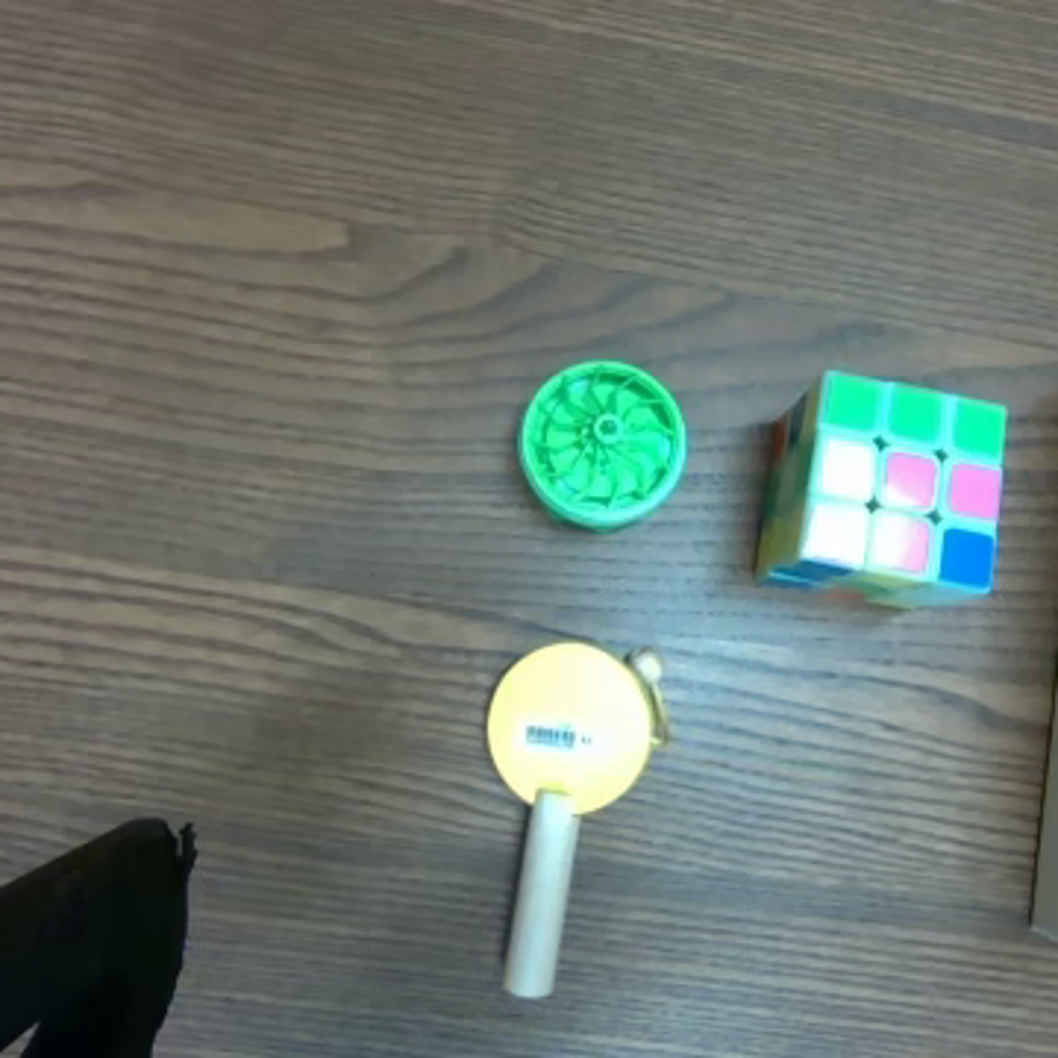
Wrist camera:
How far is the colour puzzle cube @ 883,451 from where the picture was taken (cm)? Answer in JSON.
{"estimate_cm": 27.0}
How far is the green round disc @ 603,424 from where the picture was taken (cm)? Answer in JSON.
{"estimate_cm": 29.5}
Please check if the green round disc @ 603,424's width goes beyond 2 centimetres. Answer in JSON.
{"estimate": true}
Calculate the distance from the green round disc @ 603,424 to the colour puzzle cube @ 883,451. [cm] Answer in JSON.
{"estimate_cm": 8.5}
